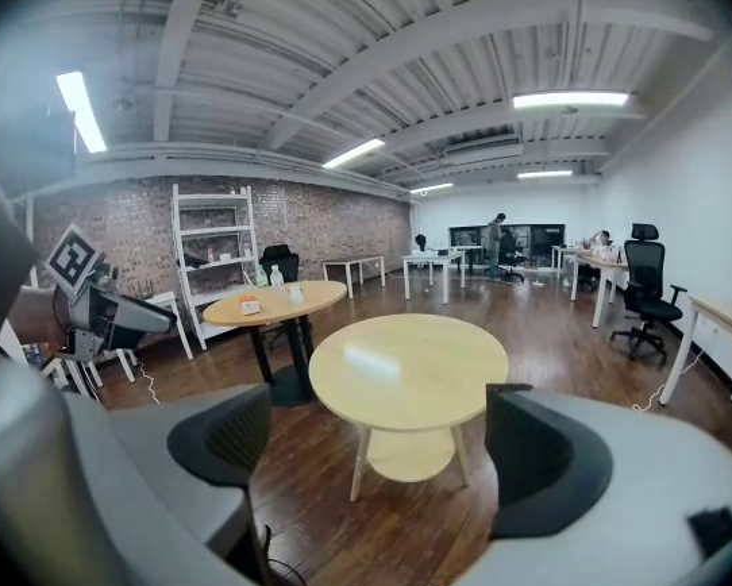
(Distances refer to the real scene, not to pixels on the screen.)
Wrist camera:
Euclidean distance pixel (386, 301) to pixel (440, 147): 3.35 metres.
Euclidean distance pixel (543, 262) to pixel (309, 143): 6.30 metres.
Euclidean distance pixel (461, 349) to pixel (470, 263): 5.35 metres.
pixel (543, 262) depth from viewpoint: 4.38 metres.
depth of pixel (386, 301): 3.48 metres.
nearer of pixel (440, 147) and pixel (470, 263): Pixel (440, 147).
